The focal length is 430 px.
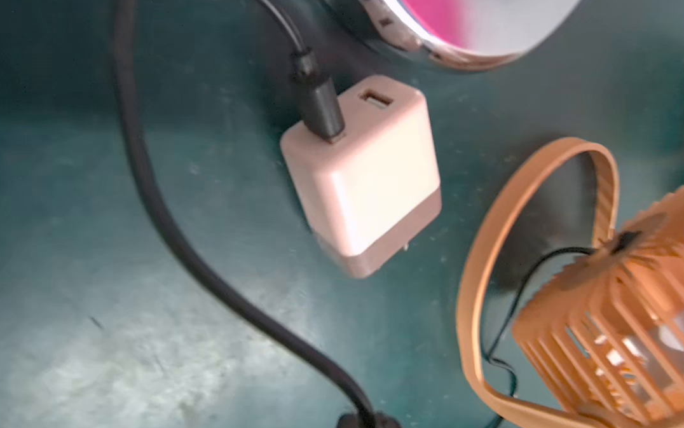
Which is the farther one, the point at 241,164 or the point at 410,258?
the point at 410,258

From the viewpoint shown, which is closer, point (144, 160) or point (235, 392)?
point (144, 160)

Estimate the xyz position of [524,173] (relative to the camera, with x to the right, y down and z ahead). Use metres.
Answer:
(0.090, -0.019, 0.203)

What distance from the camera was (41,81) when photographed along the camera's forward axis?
96 mm

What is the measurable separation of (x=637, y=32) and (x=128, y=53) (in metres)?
0.248

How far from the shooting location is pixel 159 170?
115 mm

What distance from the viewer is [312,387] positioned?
0.177 metres

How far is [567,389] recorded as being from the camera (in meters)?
0.179

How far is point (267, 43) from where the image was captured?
0.388 ft

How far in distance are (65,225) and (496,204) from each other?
17.0 cm

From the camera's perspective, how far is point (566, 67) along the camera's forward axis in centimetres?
19.7

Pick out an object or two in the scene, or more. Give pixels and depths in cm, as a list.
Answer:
- pink plug [362, 173]: 11.1 cm

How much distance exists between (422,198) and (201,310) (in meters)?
0.075

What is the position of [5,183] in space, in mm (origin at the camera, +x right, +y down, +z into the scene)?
(-73, -6, 99)

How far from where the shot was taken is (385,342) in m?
0.193

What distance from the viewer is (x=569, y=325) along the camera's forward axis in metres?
0.174

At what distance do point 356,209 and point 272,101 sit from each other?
3.9 centimetres

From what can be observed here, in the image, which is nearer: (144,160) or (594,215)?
(144,160)
